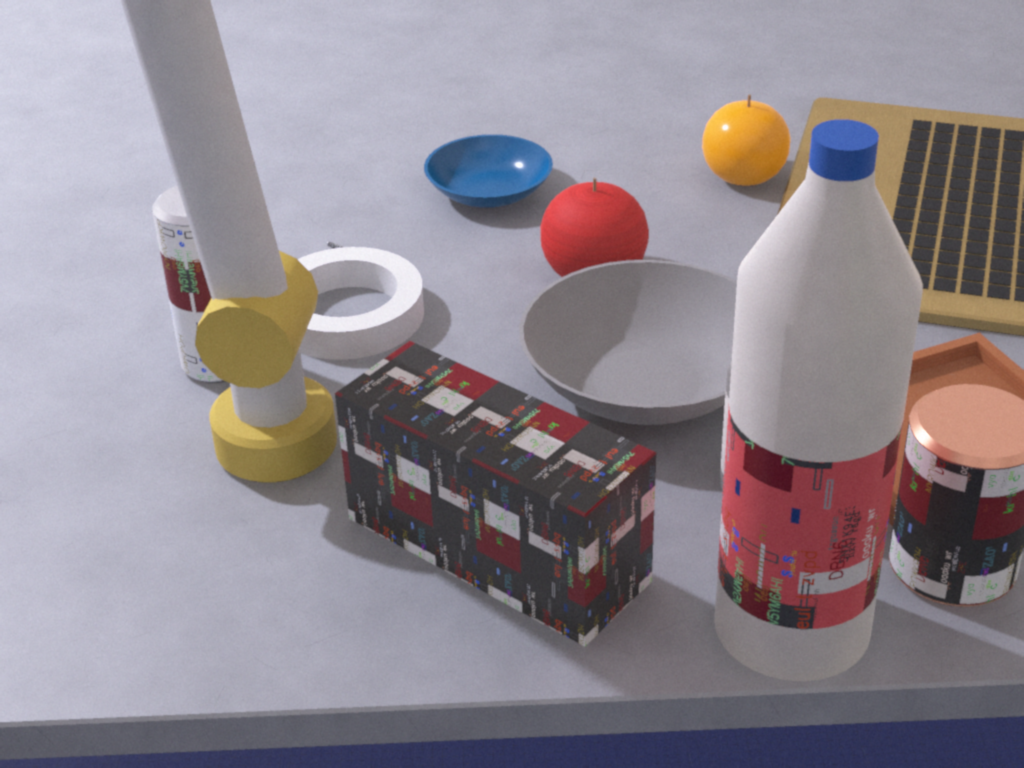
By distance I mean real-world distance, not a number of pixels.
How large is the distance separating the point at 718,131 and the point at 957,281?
23.3 centimetres

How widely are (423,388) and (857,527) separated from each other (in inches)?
10.50

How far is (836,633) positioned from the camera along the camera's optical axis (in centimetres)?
85.8

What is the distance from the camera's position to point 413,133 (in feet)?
4.598

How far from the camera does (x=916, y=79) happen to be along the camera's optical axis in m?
1.459

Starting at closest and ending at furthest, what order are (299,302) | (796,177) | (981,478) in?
1. (981,478)
2. (299,302)
3. (796,177)

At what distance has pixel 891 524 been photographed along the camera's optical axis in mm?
975

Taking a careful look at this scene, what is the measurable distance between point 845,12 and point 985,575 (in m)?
0.833

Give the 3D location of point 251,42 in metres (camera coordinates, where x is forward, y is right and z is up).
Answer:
(1.563, -0.254, 0.333)

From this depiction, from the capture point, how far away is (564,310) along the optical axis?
1.121 meters

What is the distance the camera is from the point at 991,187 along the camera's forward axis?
1.274 metres

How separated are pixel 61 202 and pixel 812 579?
763 millimetres

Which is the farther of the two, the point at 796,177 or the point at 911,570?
the point at 796,177

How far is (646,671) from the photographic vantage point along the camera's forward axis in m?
0.885

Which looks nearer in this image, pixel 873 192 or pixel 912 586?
pixel 873 192

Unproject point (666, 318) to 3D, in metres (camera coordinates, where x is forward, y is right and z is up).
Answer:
(1.135, 0.110, 0.046)

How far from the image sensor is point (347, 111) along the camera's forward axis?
1.439 metres
